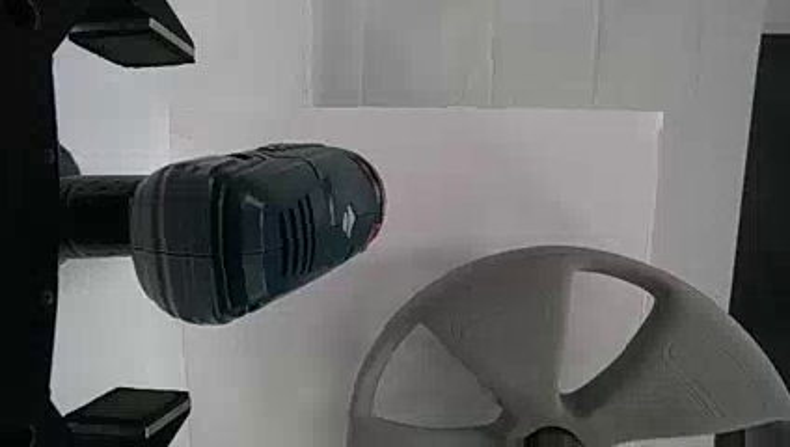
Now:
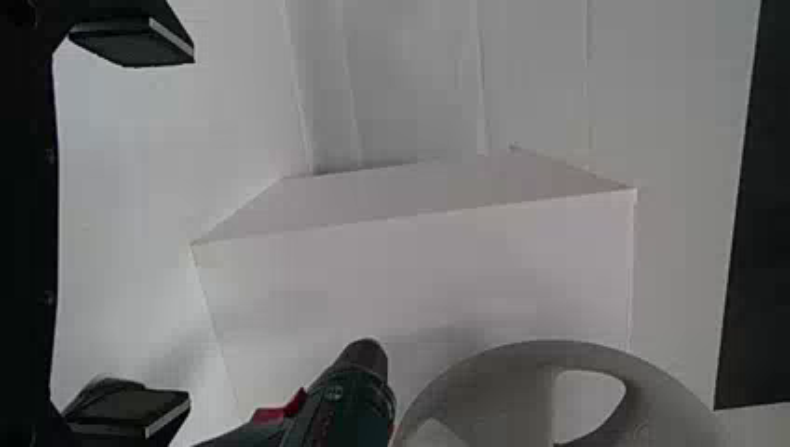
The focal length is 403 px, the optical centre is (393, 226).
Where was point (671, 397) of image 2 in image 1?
[710, 310]
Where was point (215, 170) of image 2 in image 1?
[212, 64]
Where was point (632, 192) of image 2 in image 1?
[658, 115]
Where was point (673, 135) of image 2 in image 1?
[674, 177]
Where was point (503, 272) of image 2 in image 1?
[512, 189]
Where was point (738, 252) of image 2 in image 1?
[736, 311]
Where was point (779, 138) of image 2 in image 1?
[775, 198]
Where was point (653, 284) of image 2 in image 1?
hidden
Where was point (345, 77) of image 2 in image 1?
[358, 73]
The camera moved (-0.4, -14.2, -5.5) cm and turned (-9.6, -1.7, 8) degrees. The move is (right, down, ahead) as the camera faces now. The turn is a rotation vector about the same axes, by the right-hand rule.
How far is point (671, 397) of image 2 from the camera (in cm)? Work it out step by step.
In image 1: (710, 310)
Lens distortion: small
Corrected for the turn = (710, 310) rotated by (9.6, 1.7, -8) degrees = (730, 197)
Shift in y = 197 - 397 = -200 px
Pixels from centre = 197 - 226 = -29 px
Depth = (focal length * move down - pixels from centre * move ahead) / shift = (403 * (-14.2) - (-29) * (-5.5)) / (-200) = (-5722.6 - 159.5) / (-200) = -5882.1 / (-200) = 29.4 cm
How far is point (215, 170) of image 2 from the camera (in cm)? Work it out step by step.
In image 1: (212, 64)
Lens distortion: small
Corrected for the turn = (212, 64) rotated by (9.6, 1.7, -8) degrees = (185, 11)
Shift in y = 11 - 170 = -159 px
Pixels from centre = 11 - 226 = -215 px
Depth = (focal length * move down - pixels from centre * move ahead) / shift = (403 * (-14.2) - (-215) * (-5.5)) / (-159) = (-5722.6 - 1182.5) / (-159) = -6905.1 / (-159) = 43.4 cm
